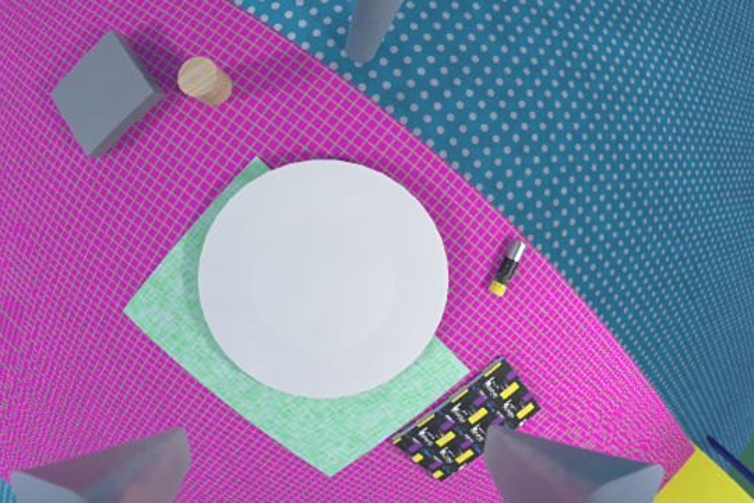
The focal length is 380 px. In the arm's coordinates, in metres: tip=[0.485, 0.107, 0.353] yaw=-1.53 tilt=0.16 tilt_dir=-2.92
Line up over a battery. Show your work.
Battery: pixel (507, 267)
Going straight down, the gripper lands at: (325, 251)
Offset right in the image ≈ 0.202 m
Offset up in the image ≈ -0.017 m
Image right, in the arm's axes = (cos(yaw), sin(yaw)) = (cos(-1.53), sin(-1.53)) = (0.041, -0.999)
Image up, in the arm's axes = (-sin(yaw), cos(yaw)) = (0.999, 0.041)
Move = offset right * image right + offset up * image up = 0.202 * (0.041, -0.999) + (-0.017) * (0.999, 0.041) = (-0.009, -0.202) m
Goal = tip + move = (0.485, 0.107) + (-0.009, -0.202) = (0.476, -0.095) m
Distance to move = sqrt((-0.009)^2 + (-0.202)^2) = 0.202 m
Lined up before moving (within 0.02 m)? 0.202 >= 0.02, so no
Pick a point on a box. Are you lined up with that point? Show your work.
Box: pixel (105, 94)
Going straight down, the gripper lands at: (325, 251)
Offset right in the image ≈ -0.230 m
Offset up in the image ≈ 0.176 m
Image right, in the arm's axes = (cos(yaw), sin(yaw)) = (cos(-1.53), sin(-1.53)) = (0.041, -0.999)
Image up, in the arm's axes = (-sin(yaw), cos(yaw)) = (0.999, 0.041)
Move = offset right * image right + offset up * image up = -0.230 * (0.041, -0.999) + 0.176 * (0.999, 0.041) = (0.166, 0.237) m
Goal = tip + move = (0.485, 0.107) + (0.166, 0.237) = (0.651, 0.344) m
Distance to move = sqrt(0.166^2 + 0.237^2) = 0.289 m
Lined up (within 0.02 m)? 0.289 >= 0.02, so no
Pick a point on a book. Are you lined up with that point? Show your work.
Book: pixel (468, 419)
Going straight down, the gripper lands at: (325, 251)
Offset right in the image ≈ 0.188 m
Offset up in the image ≈ -0.230 m
Image right, in the arm's axes = (cos(yaw), sin(yaw)) = (cos(-1.53), sin(-1.53)) = (0.041, -0.999)
Image up, in the arm's axes = (-sin(yaw), cos(yaw)) = (0.999, 0.041)
Move = offset right * image right + offset up * image up = 0.188 * (0.041, -0.999) + (-0.230) * (0.999, 0.041) = (-0.222, -0.197) m
Goal = tip + move = (0.485, 0.107) + (-0.222, -0.197) = (0.263, -0.090) m
Distance to move = sqrt((-0.222)^2 + (-0.197)^2) = 0.297 m
Lined up (within 0.02 m)? 0.297 >= 0.02, so no
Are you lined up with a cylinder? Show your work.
Cylinder: pixel (204, 81)
Going straight down, the gripper lands at: (325, 251)
Offset right in the image ≈ -0.108 m
Offset up in the image ≈ 0.168 m
Image right, in the arm's axes = (cos(yaw), sin(yaw)) = (cos(-1.53), sin(-1.53)) = (0.041, -0.999)
Image up, in the arm's axes = (-sin(yaw), cos(yaw)) = (0.999, 0.041)
Move = offset right * image right + offset up * image up = -0.108 * (0.041, -0.999) + 0.168 * (0.999, 0.041) = (0.163, 0.115) m
Goal = tip + move = (0.485, 0.107) + (0.163, 0.115) = (0.648, 0.222) m
Distance to move = sqrt(0.163^2 + 0.115^2) = 0.199 m
Lined up (within 0.02 m)? 0.199 >= 0.02, so no
